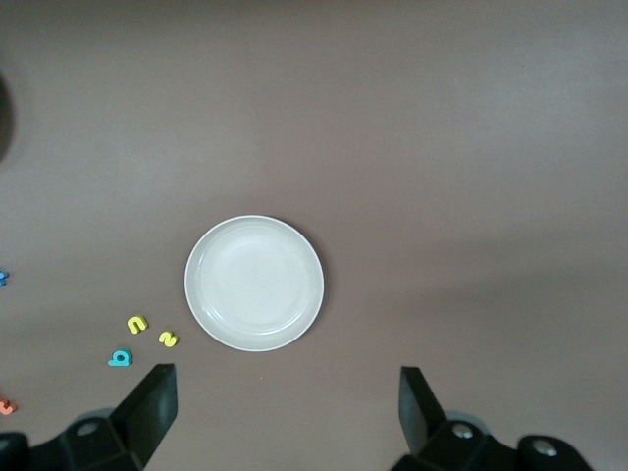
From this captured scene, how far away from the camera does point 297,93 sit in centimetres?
52.1

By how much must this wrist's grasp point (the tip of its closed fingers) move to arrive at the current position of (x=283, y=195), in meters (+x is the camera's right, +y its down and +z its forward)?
(-0.037, -0.118, 0.377)

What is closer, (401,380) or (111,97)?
(401,380)

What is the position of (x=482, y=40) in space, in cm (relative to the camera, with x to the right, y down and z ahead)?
(22.4, -26.5, 50.7)

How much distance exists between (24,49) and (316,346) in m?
0.589

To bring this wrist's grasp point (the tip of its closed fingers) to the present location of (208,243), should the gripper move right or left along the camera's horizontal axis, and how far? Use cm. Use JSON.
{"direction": "left", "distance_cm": 14.2}

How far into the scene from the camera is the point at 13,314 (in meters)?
0.573

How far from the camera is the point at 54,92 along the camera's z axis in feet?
1.734

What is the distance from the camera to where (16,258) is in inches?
22.12

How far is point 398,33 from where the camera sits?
1.668ft

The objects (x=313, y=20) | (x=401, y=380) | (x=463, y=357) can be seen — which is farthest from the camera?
(x=463, y=357)

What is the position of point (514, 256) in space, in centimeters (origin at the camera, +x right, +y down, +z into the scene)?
(28.5, 2.8, 54.3)

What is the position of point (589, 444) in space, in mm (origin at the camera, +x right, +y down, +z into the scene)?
(417, 316, 575)

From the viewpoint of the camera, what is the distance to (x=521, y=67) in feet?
1.674

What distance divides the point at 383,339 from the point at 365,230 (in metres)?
0.166

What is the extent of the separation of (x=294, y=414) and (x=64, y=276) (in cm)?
40.7

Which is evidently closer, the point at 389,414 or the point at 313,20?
the point at 313,20

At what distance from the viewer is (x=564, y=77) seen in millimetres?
511

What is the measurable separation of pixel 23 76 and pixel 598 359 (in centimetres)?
92.4

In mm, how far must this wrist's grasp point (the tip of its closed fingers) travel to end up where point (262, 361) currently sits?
438

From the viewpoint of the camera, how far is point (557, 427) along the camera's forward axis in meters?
0.574

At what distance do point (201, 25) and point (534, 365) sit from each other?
0.683m

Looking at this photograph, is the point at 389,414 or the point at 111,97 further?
the point at 389,414

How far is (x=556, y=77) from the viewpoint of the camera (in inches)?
20.12

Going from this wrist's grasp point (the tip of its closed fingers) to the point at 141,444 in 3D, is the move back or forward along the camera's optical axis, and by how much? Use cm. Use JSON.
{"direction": "back", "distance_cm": 4.4}

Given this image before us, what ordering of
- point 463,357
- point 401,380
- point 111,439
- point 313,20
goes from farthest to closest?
point 463,357 > point 313,20 > point 401,380 > point 111,439

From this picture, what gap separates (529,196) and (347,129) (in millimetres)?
273
